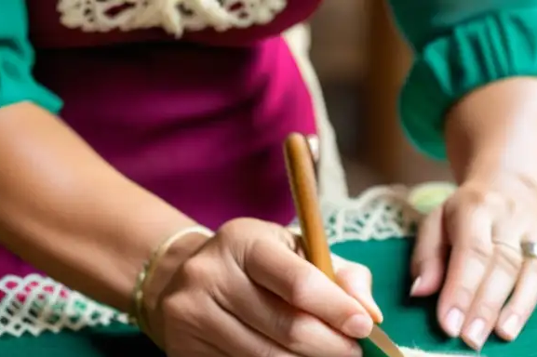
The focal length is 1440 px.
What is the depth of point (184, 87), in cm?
90.0
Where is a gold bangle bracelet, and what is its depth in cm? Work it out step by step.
Location: (151, 269)
Edge pixels: (129, 317), (190, 226)
Size in pixels = √((190 - 129)² + (317 - 226)²) = 110 px
Real size ≈ 5.7 cm
Depth = focal length × real size / size in pixels = 1440 × 5.7 / 110 = 74.6 cm
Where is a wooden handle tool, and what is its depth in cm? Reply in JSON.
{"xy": [322, 259], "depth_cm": 72.5}
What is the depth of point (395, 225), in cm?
88.2
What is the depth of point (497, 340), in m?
0.76
